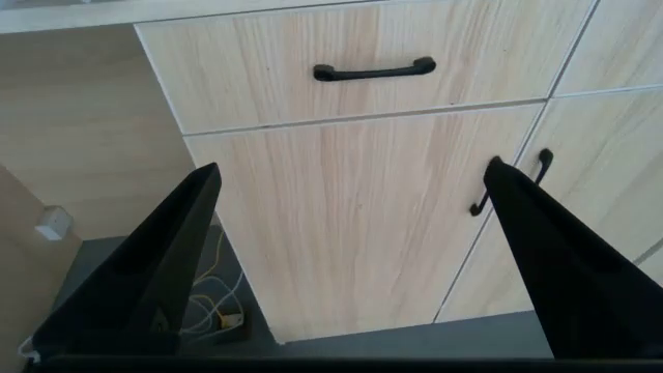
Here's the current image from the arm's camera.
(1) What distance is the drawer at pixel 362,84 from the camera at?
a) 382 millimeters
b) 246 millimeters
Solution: a) 382 millimeters
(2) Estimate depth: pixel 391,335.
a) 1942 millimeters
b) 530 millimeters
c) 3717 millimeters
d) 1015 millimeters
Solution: d) 1015 millimeters
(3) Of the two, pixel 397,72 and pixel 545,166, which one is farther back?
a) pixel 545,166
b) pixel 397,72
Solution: a) pixel 545,166
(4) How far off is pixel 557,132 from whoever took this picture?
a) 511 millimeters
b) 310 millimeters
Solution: a) 511 millimeters
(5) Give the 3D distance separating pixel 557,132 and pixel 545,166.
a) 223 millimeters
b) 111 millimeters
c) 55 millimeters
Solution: c) 55 millimeters
